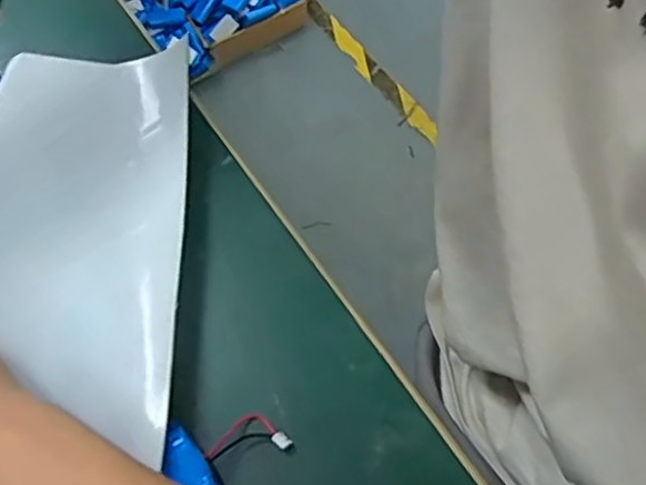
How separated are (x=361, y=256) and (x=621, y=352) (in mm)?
773

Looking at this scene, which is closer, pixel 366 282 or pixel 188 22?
pixel 366 282

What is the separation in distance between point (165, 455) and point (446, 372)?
0.261 metres

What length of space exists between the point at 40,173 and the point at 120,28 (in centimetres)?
14.0

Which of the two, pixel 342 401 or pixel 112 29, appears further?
pixel 112 29

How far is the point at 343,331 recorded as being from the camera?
32.4cm

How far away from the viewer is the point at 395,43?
1.272 meters

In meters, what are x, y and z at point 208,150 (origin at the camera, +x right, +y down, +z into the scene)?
(-0.060, -0.048, 0.365)

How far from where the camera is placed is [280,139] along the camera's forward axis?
3.971 ft

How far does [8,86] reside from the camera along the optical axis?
36.9cm

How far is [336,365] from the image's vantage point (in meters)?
0.317

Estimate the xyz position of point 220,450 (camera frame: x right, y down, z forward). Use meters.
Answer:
(-0.042, 0.084, 0.292)

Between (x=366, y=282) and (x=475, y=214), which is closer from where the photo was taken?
(x=475, y=214)

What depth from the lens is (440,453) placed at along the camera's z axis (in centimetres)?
30.0

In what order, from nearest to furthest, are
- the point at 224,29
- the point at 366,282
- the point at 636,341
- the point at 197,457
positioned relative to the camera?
the point at 197,457 < the point at 636,341 < the point at 366,282 < the point at 224,29

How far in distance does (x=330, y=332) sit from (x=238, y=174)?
98 mm

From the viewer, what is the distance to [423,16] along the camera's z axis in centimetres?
128.0

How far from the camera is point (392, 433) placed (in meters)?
0.303

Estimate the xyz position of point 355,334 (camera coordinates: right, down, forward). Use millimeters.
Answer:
(15, 41, 323)

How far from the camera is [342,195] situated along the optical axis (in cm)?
115.8

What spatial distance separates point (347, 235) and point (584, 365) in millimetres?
789

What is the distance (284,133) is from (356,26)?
26.0 centimetres

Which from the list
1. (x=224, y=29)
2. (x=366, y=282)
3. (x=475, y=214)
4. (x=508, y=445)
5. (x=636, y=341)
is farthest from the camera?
(x=224, y=29)
